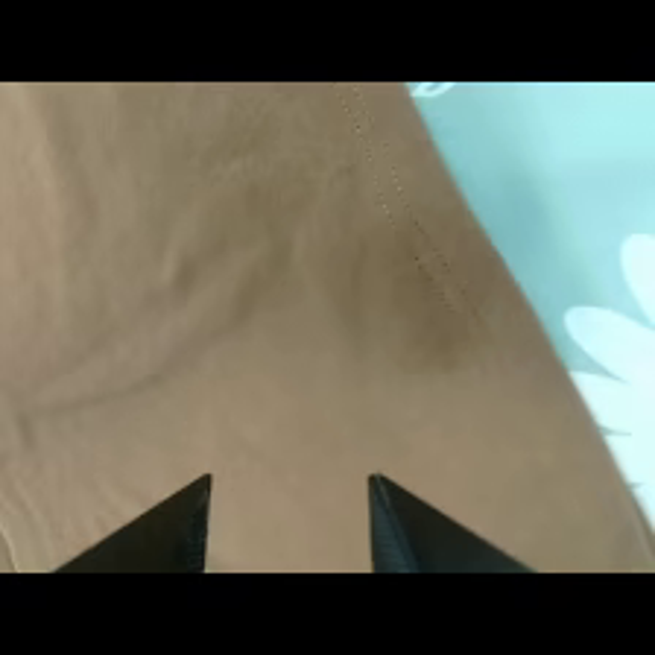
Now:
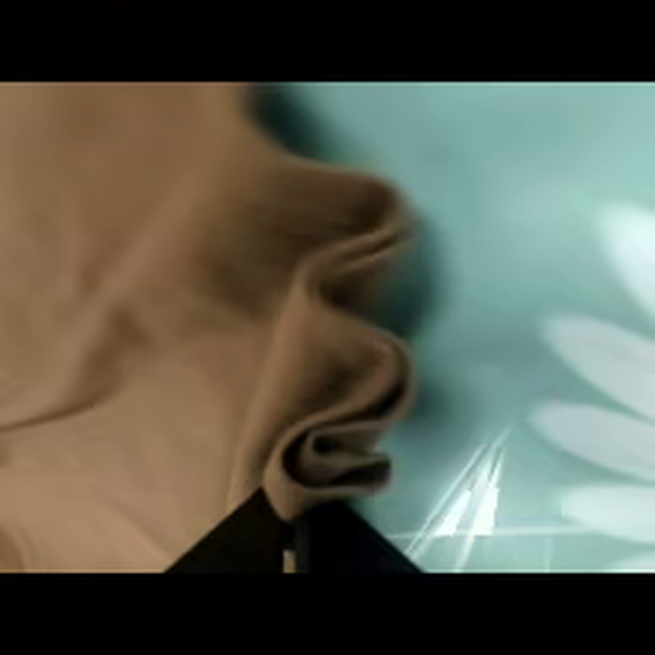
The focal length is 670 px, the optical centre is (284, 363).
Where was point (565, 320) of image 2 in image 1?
[578, 308]
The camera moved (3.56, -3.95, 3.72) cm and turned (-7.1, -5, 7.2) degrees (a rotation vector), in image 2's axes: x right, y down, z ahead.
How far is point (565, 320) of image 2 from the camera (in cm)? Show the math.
Match in image 1: (578, 308)
Lens distortion: small
With the camera's turn undone = (578, 308) rotated by (7.1, 5, -7.2) degrees = (643, 176)
Parallax in y = 176 - 320 = -144 px
Pixels from centre = 176 - 363 = -187 px
Depth = (focal length × move down - pixels from centre × move ahead) / parallax = (670 × (-3.95) - (-187) × 3.72) / (-144) = (-2646.5 - (-695.64)) / (-144) = -1950.86 / (-144) = 13.5 cm
